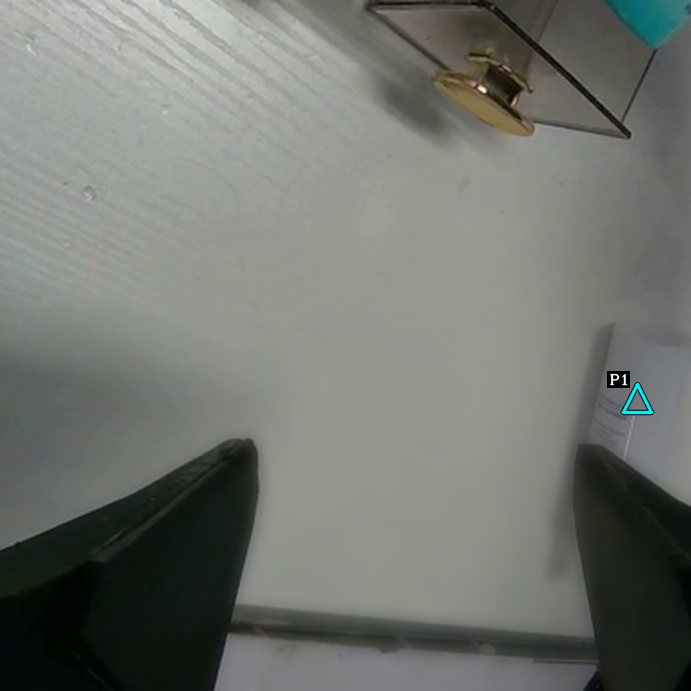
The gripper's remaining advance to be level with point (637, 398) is 15 cm.
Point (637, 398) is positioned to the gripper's right.
